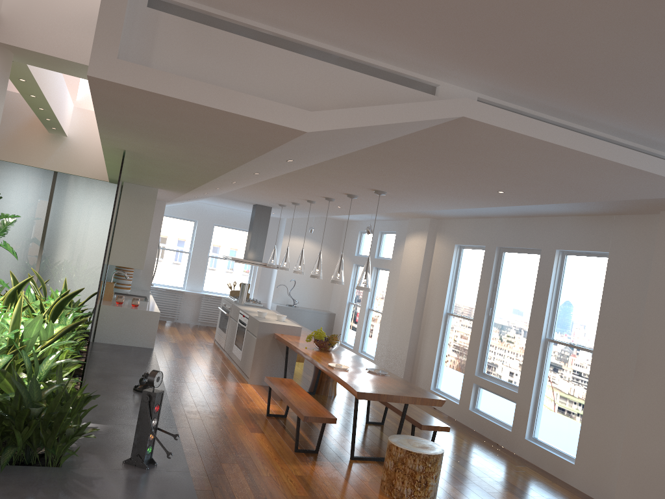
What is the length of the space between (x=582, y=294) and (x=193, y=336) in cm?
689

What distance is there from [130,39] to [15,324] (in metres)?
2.62

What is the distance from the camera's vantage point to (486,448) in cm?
647

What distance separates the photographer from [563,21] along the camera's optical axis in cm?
201

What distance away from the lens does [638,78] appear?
2.38 m

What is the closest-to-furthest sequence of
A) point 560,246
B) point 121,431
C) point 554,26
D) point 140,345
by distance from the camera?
point 554,26 → point 121,431 → point 560,246 → point 140,345

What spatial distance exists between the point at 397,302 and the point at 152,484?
661cm

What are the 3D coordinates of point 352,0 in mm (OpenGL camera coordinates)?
(76, 921, -2130)

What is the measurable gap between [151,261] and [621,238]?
6.80 meters

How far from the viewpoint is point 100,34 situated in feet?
7.07

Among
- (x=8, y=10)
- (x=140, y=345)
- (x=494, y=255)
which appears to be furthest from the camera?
(x=494, y=255)

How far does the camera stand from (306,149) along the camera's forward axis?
3.28 m

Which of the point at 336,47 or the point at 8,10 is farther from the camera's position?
the point at 8,10

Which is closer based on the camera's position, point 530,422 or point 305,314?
point 530,422

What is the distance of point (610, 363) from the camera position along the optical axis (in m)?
5.49

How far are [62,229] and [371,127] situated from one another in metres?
5.74

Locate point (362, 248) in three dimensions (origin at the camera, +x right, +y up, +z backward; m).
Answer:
(0.60, 0.02, -11.67)

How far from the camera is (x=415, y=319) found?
29.1 feet

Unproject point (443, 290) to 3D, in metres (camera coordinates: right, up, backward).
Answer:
(1.62, -0.60, -8.43)

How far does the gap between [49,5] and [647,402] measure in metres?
5.28

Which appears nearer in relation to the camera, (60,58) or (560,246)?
(60,58)

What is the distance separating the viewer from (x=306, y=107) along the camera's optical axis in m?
2.58

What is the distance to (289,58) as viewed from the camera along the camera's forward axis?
254 centimetres
